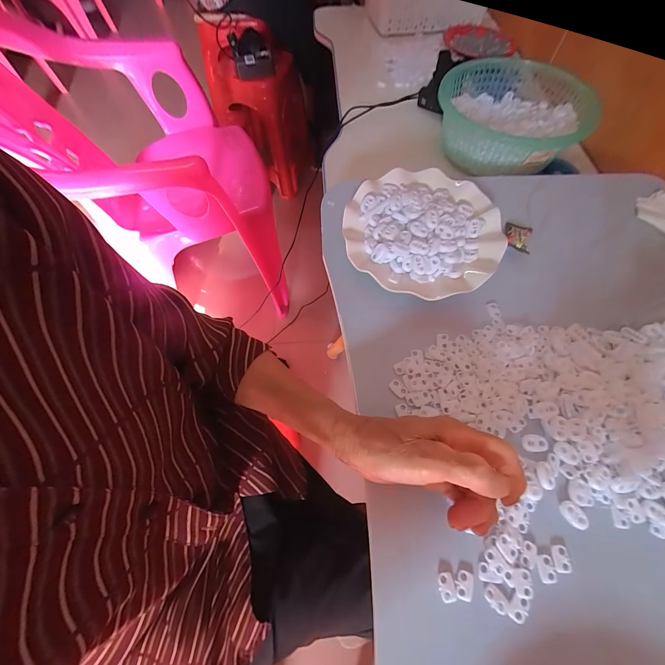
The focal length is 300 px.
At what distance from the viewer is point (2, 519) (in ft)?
0.462

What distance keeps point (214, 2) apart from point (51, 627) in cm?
186.2

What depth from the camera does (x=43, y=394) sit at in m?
0.166

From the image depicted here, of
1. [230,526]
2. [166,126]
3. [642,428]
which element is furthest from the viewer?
[166,126]

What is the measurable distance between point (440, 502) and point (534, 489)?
0.265 feet

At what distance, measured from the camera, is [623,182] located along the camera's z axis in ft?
1.313

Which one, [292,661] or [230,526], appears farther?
[292,661]

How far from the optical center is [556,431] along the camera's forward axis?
26.9cm

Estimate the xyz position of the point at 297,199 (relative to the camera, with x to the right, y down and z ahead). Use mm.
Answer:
(-162, -623, 1403)

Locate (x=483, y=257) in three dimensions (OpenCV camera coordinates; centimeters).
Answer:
(17.0, -8.4, 33.5)

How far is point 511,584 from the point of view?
230 mm

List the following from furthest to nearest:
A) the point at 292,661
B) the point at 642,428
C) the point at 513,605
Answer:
1. the point at 292,661
2. the point at 642,428
3. the point at 513,605

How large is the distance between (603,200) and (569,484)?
361mm

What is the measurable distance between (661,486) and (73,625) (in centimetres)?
44.4

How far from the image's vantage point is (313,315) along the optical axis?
3.898ft

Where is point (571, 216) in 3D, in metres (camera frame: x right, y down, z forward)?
(0.303, -0.147, 0.378)

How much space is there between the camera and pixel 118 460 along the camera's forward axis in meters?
0.203

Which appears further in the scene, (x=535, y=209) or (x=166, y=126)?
(x=166, y=126)

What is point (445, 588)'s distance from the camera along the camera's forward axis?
228 millimetres

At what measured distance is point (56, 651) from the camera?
0.558ft

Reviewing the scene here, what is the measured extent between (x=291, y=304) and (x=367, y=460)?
3.800 feet

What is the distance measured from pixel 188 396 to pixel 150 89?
1.093 m
